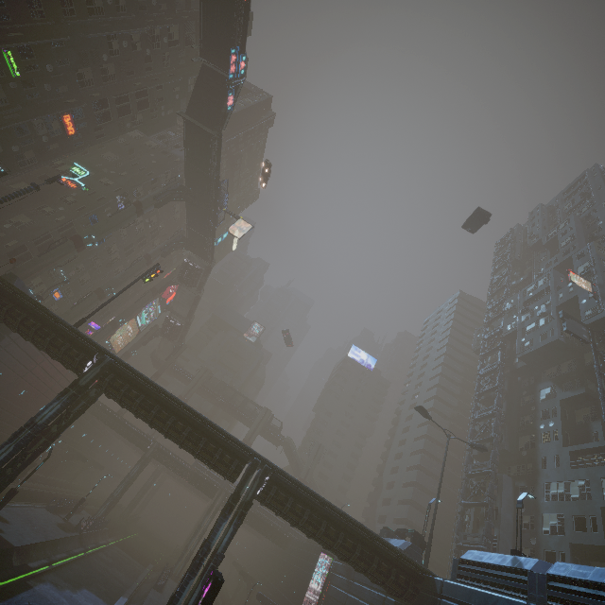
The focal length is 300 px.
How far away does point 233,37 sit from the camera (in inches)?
1238

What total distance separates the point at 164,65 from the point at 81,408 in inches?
1728

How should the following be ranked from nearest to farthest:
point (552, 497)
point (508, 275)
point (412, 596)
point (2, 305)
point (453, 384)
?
point (412, 596) → point (2, 305) → point (552, 497) → point (508, 275) → point (453, 384)

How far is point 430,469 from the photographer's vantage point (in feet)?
178

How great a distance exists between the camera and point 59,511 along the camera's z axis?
35656mm

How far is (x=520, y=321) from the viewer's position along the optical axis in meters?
46.2

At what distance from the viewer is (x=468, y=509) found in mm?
38781

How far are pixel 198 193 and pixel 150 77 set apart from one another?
15.0 m

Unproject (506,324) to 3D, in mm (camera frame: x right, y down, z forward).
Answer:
(33167, 3617, 49250)

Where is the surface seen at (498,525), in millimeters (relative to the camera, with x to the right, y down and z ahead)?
(20811, 23619, 32094)

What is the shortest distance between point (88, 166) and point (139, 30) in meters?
21.1

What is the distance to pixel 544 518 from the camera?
29.9 meters

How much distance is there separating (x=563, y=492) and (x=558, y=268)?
34.8 meters

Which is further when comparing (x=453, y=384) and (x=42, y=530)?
(x=453, y=384)

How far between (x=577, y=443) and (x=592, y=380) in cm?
765

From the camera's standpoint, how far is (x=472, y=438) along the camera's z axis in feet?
138

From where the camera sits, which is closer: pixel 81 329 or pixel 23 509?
pixel 23 509

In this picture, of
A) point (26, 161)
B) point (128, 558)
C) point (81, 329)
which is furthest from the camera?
point (81, 329)

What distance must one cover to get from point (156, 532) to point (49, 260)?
2864 inches

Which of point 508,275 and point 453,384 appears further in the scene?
point 453,384

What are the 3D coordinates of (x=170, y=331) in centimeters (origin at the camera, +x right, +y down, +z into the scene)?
(-2744, 600, 6294)

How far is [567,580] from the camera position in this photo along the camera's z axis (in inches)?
528

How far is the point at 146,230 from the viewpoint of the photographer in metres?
55.9
